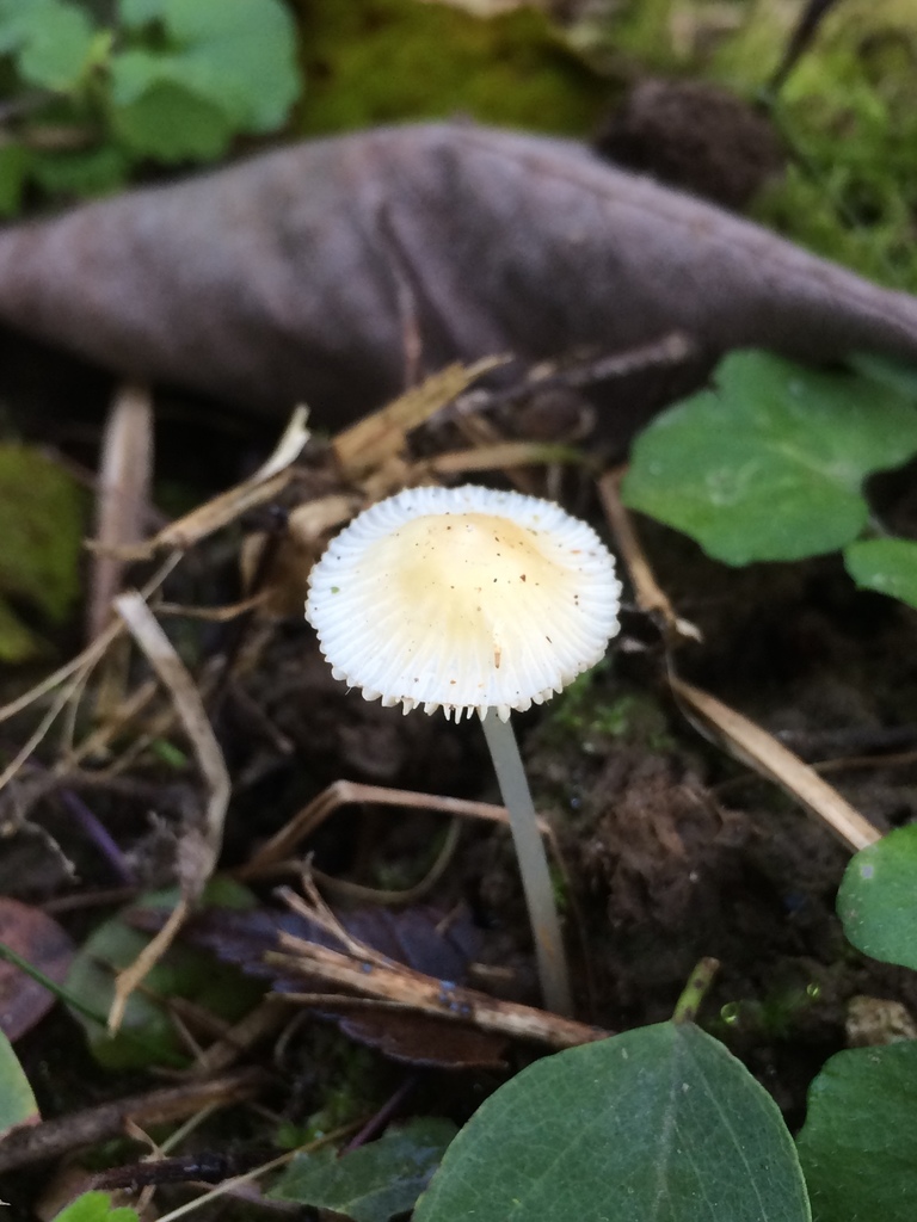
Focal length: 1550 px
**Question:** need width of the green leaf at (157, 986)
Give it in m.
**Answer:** 0.020 m

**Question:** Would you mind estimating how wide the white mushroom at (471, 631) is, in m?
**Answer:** 0.025 m

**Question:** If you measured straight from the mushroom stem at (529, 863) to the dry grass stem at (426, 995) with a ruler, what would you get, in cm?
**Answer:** 1.5 cm

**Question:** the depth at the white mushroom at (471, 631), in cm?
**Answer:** 12.7 cm

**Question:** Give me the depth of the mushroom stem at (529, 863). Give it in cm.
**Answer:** 13.6 cm

